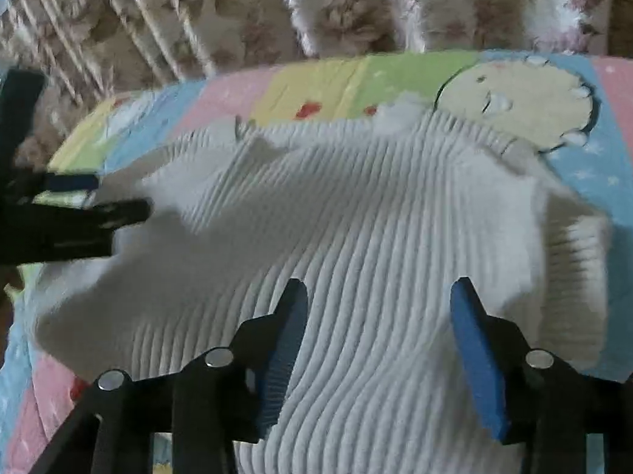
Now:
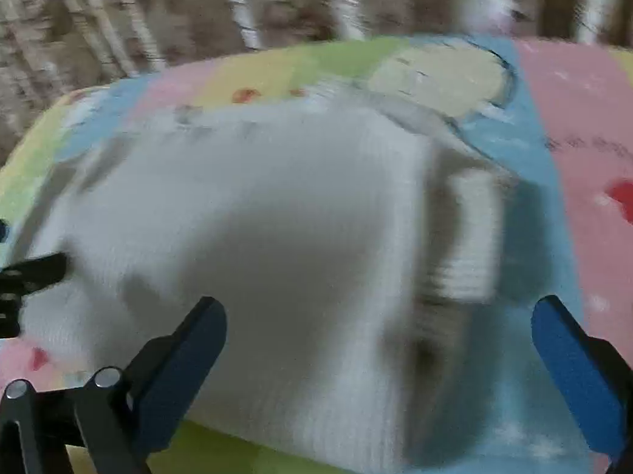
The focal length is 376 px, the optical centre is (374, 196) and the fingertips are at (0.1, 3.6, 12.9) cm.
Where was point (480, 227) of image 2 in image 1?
[594, 282]
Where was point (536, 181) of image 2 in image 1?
[628, 223]
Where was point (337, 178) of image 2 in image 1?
[425, 217]
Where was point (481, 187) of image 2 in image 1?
[591, 237]
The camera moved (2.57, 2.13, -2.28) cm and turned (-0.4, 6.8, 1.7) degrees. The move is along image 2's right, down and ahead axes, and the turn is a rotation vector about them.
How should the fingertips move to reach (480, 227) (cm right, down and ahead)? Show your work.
In image 1: (594, 282)
Lens distortion: too large to triangulate
Depth by eye ≈ 17.2 cm
Right of the camera ≈ 5.0 cm
Down from the camera ≈ 1.5 cm
Offset = (right, down, depth) − fingertips = (5.0, 1.5, 17.2) − (0.1, 3.6, 12.9) = (4.9, -2.1, 4.3) cm
Would the fingertips close on that exact spot? no
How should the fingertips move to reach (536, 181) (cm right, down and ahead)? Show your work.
In image 1: (628, 223)
Lens distortion: too large to triangulate
Depth by eye ≈ 23.4 cm
Right of the camera ≈ 10.7 cm
Down from the camera ≈ -1.0 cm
Offset = (right, down, depth) − fingertips = (10.7, -1.0, 23.4) − (0.1, 3.6, 12.9) = (10.6, -4.6, 10.5) cm
Would the fingertips close on that exact spot? no
